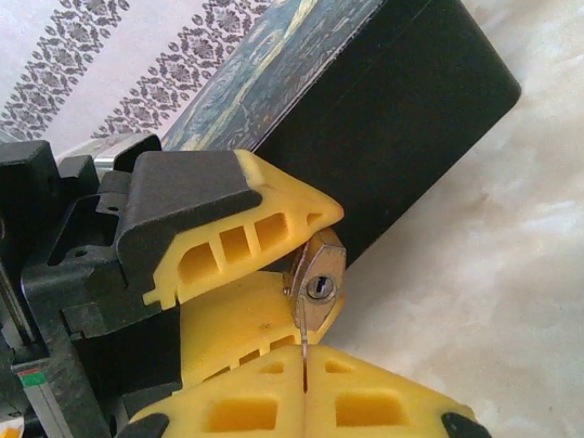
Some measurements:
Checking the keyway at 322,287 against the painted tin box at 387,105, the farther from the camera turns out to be the painted tin box.
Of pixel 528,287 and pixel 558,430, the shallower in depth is pixel 558,430.
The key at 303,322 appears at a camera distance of 137 millimeters.
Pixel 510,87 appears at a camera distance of 197 millimeters.
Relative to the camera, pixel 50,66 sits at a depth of 642 millimeters.
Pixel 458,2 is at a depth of 173 millimeters.
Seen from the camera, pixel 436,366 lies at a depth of 163 millimeters.
